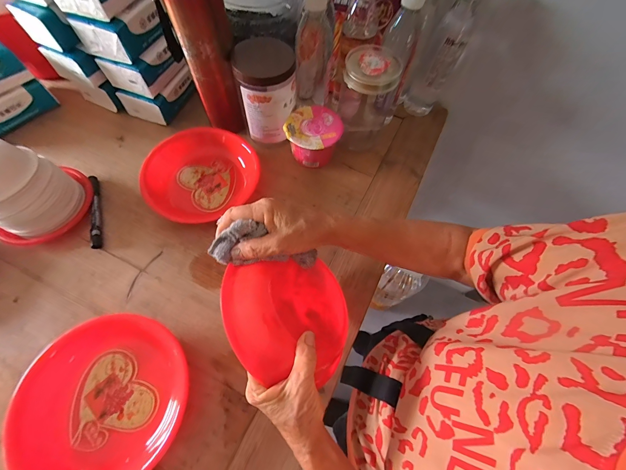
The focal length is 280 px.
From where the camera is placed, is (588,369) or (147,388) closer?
(588,369)

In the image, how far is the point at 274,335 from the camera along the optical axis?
0.29 metres

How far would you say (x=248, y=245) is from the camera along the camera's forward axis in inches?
11.77

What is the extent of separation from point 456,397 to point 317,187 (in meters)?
0.37

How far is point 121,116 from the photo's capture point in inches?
21.83

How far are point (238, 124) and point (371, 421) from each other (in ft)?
1.74

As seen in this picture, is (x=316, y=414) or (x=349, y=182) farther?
(x=349, y=182)

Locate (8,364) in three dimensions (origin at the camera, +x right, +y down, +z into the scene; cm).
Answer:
(-40.4, 17.1, 37.2)

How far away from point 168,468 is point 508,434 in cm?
37.1

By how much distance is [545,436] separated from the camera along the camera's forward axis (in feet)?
0.57

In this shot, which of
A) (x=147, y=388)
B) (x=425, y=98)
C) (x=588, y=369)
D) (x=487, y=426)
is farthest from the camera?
(x=425, y=98)

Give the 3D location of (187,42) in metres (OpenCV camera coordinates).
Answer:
(-0.180, -0.276, 0.402)

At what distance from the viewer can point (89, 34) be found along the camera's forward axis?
0.42 metres

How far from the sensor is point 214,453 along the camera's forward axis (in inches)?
13.66

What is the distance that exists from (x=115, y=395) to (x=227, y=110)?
464mm

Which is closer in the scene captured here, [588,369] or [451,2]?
[588,369]

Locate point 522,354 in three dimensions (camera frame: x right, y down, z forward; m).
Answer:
(0.158, 0.090, 0.211)

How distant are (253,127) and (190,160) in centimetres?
12.6

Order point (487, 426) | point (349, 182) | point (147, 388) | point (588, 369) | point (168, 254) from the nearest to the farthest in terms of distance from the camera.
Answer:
point (588, 369)
point (487, 426)
point (147, 388)
point (168, 254)
point (349, 182)

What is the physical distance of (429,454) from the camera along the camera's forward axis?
25.3cm

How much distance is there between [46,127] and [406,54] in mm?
669

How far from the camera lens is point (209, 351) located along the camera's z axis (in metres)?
0.39

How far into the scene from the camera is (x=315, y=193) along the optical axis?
51.6 cm
